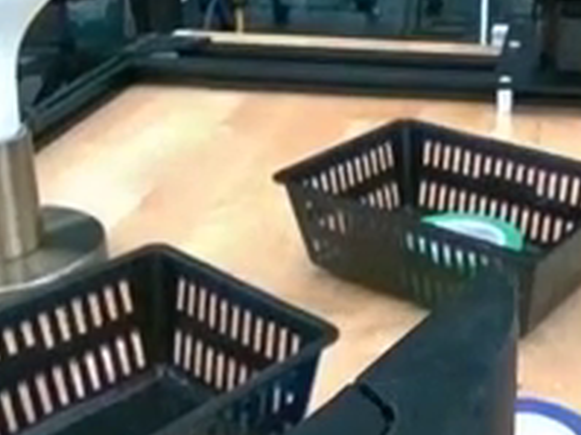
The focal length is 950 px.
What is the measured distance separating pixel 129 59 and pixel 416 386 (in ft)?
2.634

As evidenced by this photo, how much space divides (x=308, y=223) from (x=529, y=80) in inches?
12.35

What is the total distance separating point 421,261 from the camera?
1.523 ft

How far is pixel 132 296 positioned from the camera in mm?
422

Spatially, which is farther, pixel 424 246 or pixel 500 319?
pixel 424 246

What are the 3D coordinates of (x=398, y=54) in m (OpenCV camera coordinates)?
(0.098, -0.147, 0.845)

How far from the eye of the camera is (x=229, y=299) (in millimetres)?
397

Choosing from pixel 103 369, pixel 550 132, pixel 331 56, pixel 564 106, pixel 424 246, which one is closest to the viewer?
pixel 103 369

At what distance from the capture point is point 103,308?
0.416 metres

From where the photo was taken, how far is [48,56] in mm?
3280

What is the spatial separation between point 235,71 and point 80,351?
457 mm

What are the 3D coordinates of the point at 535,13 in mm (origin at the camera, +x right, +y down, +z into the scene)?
(194, -162, 723)

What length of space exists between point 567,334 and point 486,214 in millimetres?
111

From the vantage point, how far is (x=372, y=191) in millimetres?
550

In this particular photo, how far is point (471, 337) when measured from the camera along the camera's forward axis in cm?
8.3

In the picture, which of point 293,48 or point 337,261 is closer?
point 337,261

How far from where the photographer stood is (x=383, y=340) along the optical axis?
45.0 centimetres
